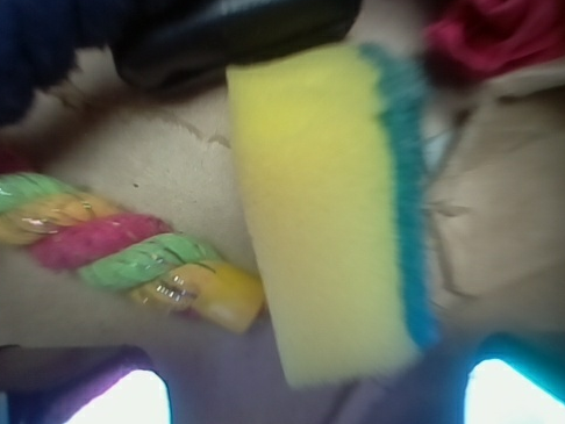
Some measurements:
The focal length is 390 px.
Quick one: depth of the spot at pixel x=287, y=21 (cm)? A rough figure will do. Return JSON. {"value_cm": 7}
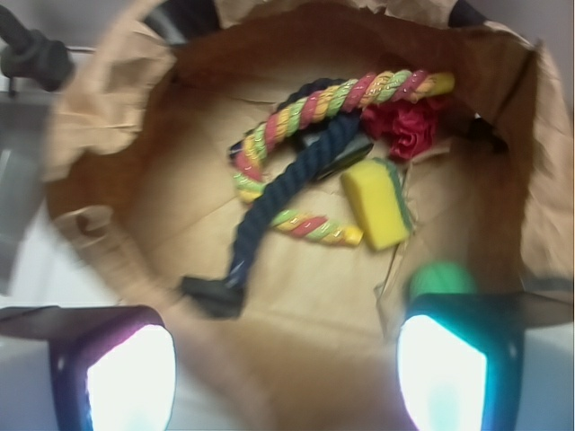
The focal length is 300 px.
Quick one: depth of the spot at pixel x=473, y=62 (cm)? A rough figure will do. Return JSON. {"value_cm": 15}
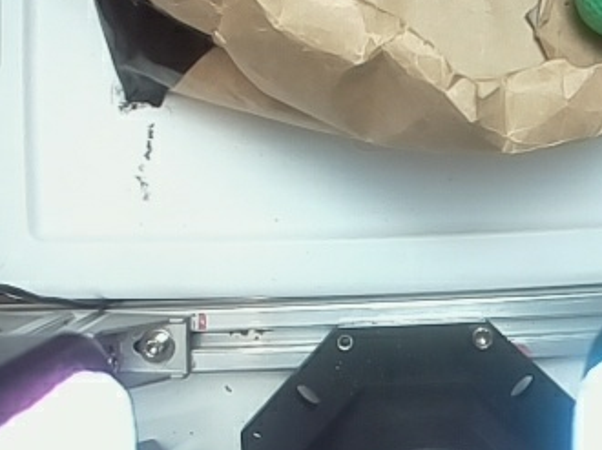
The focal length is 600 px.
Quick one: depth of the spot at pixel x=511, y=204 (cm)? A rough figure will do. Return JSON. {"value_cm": 30}
